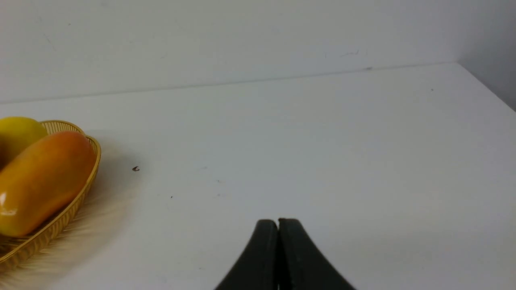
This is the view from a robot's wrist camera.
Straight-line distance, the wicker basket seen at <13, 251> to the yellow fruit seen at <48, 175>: 0.073 metres.
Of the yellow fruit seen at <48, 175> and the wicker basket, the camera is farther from the yellow fruit.
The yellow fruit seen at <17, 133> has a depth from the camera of 0.393 metres.
